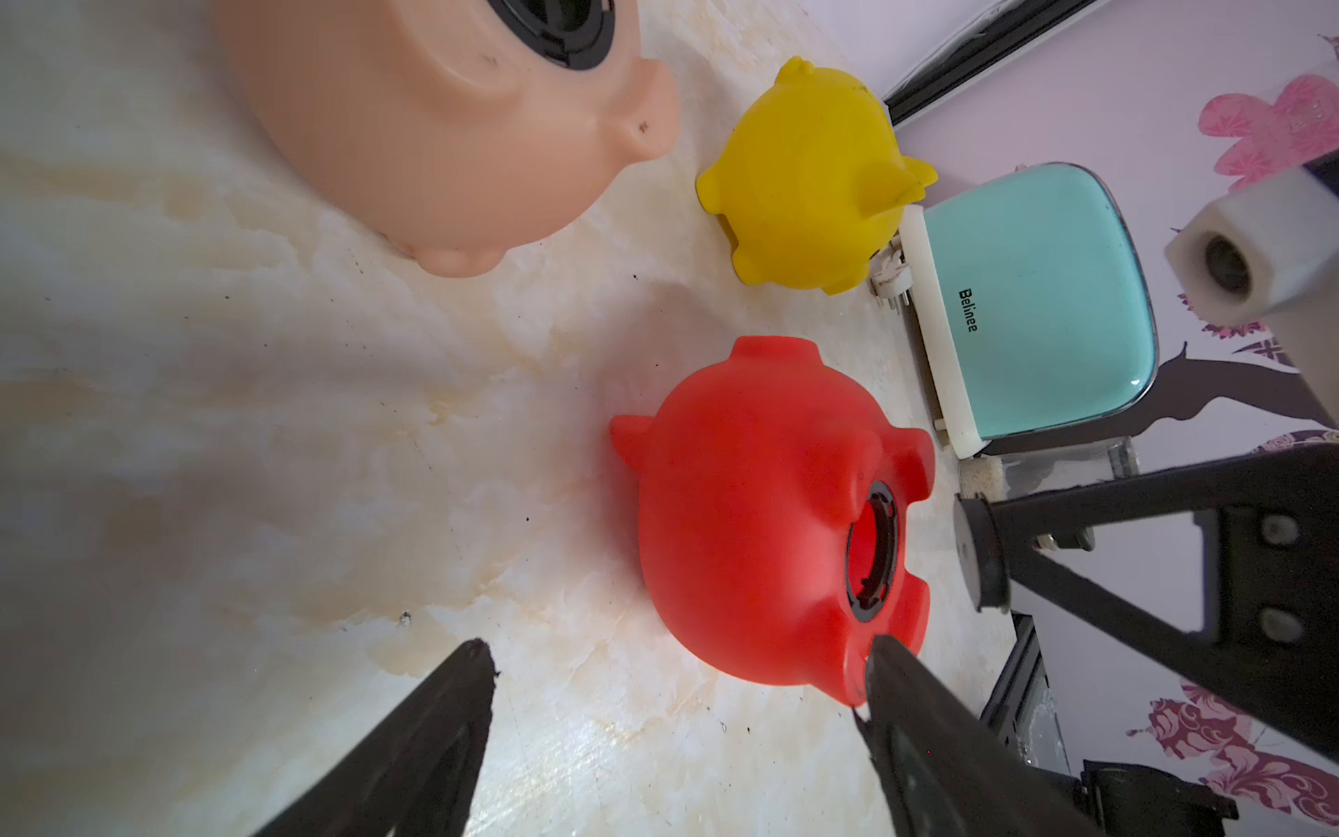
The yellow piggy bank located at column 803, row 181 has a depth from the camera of 252 millimeters.
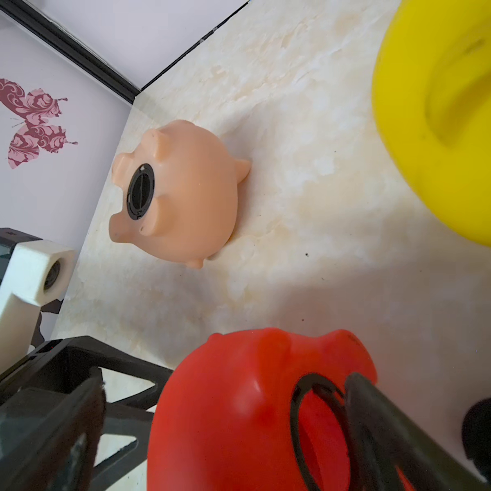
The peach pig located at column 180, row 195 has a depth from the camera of 205 millimeters.
